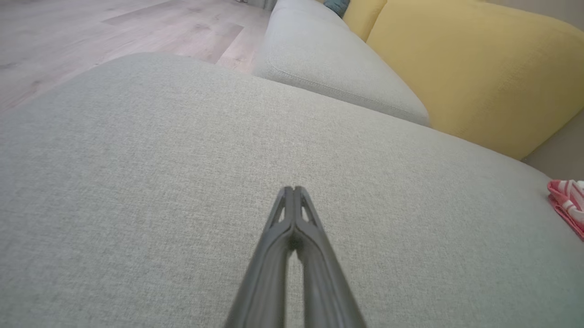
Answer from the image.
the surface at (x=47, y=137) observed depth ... 7.5 in
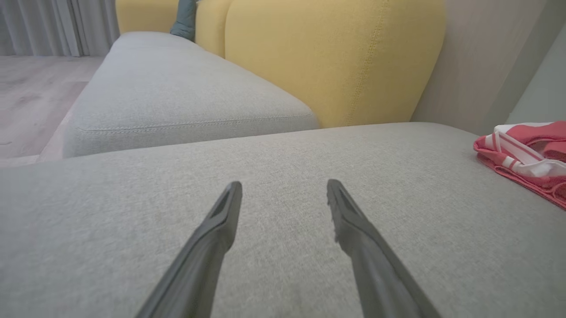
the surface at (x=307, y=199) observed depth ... 7.5 in
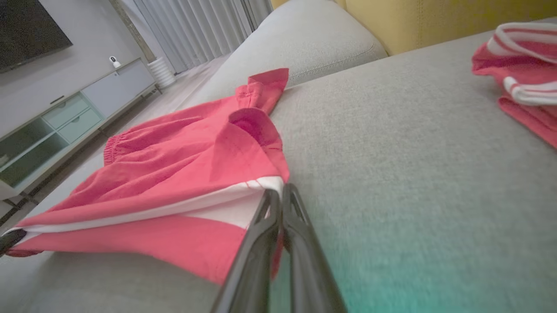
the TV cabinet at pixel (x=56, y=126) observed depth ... 68.0 in
